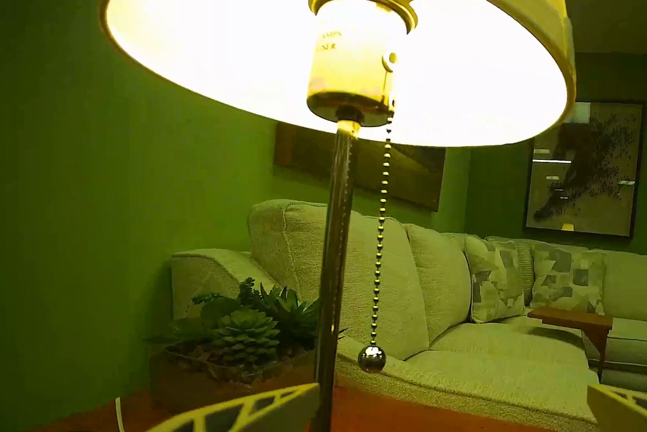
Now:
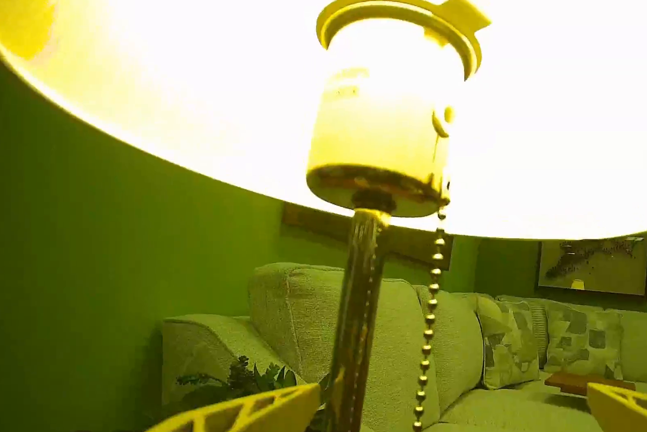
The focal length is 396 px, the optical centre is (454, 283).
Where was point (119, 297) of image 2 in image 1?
[129, 234]
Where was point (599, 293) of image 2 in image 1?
[585, 233]
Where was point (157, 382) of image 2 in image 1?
[168, 310]
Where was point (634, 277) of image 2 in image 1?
[619, 218]
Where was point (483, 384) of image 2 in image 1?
[470, 318]
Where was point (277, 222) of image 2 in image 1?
[271, 164]
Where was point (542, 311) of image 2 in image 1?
[528, 250]
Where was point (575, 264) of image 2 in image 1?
[562, 206]
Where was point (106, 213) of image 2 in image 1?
[114, 157]
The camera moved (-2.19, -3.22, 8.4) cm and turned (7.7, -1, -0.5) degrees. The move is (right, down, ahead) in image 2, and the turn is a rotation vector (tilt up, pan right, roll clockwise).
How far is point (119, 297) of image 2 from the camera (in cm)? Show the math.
In image 1: (129, 234)
Lens distortion: too large to triangulate
Depth by eye: about 66.8 cm
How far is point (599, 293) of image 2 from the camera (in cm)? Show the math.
In image 1: (585, 233)
Lens distortion: small
Corrected for the turn = (585, 233) rotated by (-7.7, 1, 0.5) degrees = (592, 288)
Disparity in x = 592 - 599 = -7 px, too small to triangulate
Depth by eye: about 275.0 cm
